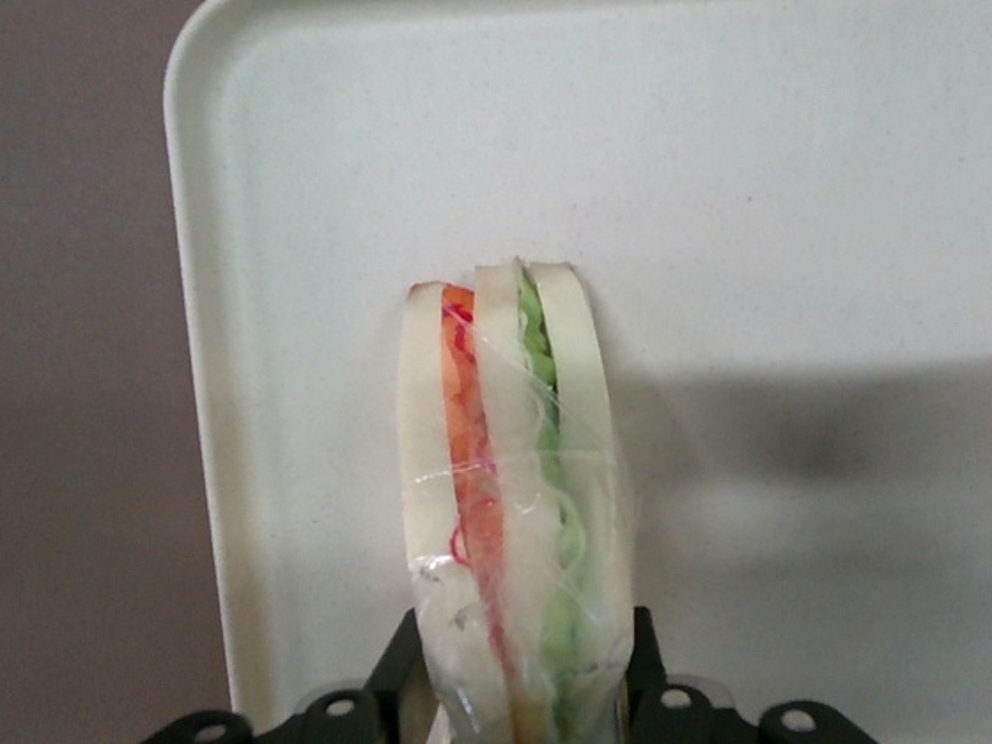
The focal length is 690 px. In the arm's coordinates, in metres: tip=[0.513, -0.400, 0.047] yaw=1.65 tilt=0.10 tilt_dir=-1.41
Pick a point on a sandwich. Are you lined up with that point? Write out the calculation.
Sandwich: at (514, 486)
Spot straight below the gripper: (521, 609)
Offset right in the picture: about 0.003 m
Offset up in the picture: about 0.038 m
Picture right, in the arm's axes = (cos(yaw), sin(yaw)) = (cos(1.65), sin(1.65)) = (-0.079, 0.997)
Picture up, in the arm's axes = (-sin(yaw), cos(yaw)) = (-0.997, -0.079)
Move = offset right * picture right + offset up * picture up = 0.003 * (-0.079, 0.997) + 0.038 * (-0.997, -0.079) = (-0.038, 0.000) m
Target = tip + move = (0.513, -0.400) + (-0.038, 0.000) = (0.475, -0.400) m
Length of the move = sqrt((-0.038)^2 + 0.000^2) = 0.038 m
Lined up (within 0.02 m)? 0.038 >= 0.02, so no
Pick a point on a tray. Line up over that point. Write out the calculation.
Tray: at (798, 167)
Spot straight below the gripper: (521, 609)
Offset right in the picture: about 0.069 m
Offset up in the picture: about 0.106 m
Picture right, in the arm's axes = (cos(yaw), sin(yaw)) = (cos(1.65), sin(1.65)) = (-0.079, 0.997)
Picture up, in the arm's axes = (-sin(yaw), cos(yaw)) = (-0.997, -0.079)
Move = offset right * picture right + offset up * picture up = 0.069 * (-0.079, 0.997) + 0.106 * (-0.997, -0.079) = (-0.111, 0.060) m
Target = tip + move = (0.513, -0.400) + (-0.111, 0.060) = (0.402, -0.340) m
Length of the move = sqrt((-0.111)^2 + 0.060^2) = 0.126 m
Lined up before moving (within 0.02 m)? 0.126 >= 0.02, so no
